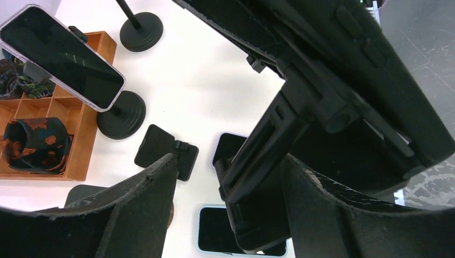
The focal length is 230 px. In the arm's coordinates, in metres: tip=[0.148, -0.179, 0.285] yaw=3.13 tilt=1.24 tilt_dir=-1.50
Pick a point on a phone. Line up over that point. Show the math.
Phone: at (37, 38)
Where the gripper would land: (228, 159)
Offset right in the image ≈ -0.260 m
Offset up in the image ≈ 0.178 m
Image right, in the arm's axes = (cos(yaw), sin(yaw)) = (cos(3.13), sin(3.13)) = (-1.000, 0.012)
Image up, in the arm's axes = (-sin(yaw), cos(yaw)) = (-0.012, -1.000)
Move = offset right × image right + offset up × image up = -0.260 × (-1.000, 0.012) + 0.178 × (-0.012, -1.000) = (0.258, -0.181) m
Target = tip + move = (0.148, -0.179) + (0.258, -0.181) = (0.406, -0.360) m
Length of the move = √(0.258² + (-0.181)²) = 0.315 m
Already lined up (within 0.02 m)? 0.315 ≥ 0.02, so no
